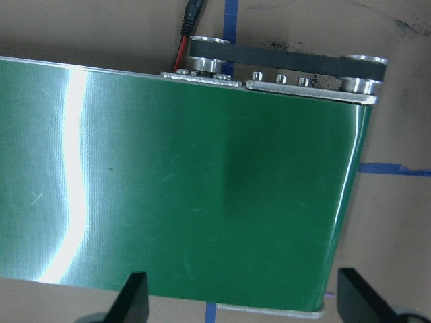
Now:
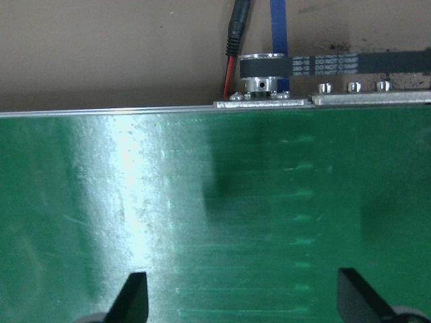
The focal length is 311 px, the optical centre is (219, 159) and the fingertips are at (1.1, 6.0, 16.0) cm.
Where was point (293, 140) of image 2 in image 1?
[226, 115]
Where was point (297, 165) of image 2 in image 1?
[228, 138]
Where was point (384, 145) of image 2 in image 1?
[298, 130]
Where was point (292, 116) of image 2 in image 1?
[227, 94]
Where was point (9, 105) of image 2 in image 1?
out of view
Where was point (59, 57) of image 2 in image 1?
[17, 7]
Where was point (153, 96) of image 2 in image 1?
[107, 60]
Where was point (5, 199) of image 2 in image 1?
out of view
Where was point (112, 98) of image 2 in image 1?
[66, 54]
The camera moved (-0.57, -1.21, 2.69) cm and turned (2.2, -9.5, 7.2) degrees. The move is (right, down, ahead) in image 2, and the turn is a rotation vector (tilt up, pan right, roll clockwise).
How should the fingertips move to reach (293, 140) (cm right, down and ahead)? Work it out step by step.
Same point in image 1: (226, 115)
Lens distortion: small
With the camera's turn undone = (226, 115) rotated by (-2.2, 9.5, -7.2) degrees = (273, 123)
Shift in x = 273 - 293 = -20 px
Pixels from centre = 273 - 219 = 54 px
Depth = (focal length · move right - pixels from centre · move ahead) / shift = (311 · (-0.57) - 54 · 2.69) / (-20) = (-177.27 - 145.26) / (-20) = -322.53 / (-20) = 16.1 cm
Right of the camera = (x - centre x) · depth / focal length = (293 - 219) · 16.1 / 311 = 3.8 cm
Down from the camera = (y - centre y) · depth / focal length = (140 - 159) · 16.1 / 311 = -1.0 cm
Offset = (right, down, depth) - fingertips = (3.8, -1.0, 16.1) - (1.1, 6.0, 16.0) = (2.7, -7.0, 0.1) cm
Between the fingers? no
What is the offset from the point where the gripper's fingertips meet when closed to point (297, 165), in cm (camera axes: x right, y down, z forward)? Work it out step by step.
Same point in image 1: (228, 138)
Lens distortion: small
With the camera's turn undone = (228, 138) rotated by (-2.2, 9.5, -7.2) degrees = (278, 145)
Shift in y = 145 - 165 = -20 px
Pixels from centre = 145 - 159 = -14 px
Depth = (focal length · move down - pixels from centre · move ahead) / shift = (311 · (-1.21) - (-14) · 2.69) / (-20) = (-376.31 - (-37.66)) / (-20) = -338.65 / (-20) = 16.9 cm
Right of the camera = (x - centre x) · depth / focal length = (297 - 219) · 16.9 / 311 = 4.2 cm
Down from the camera = (y - centre y) · depth / focal length = (165 - 159) · 16.9 / 311 = 0.3 cm
Offset = (right, down, depth) - fingertips = (4.2, 0.3, 16.9) - (1.1, 6.0, 16.0) = (3.1, -5.7, 0.9) cm
Between the fingers? no
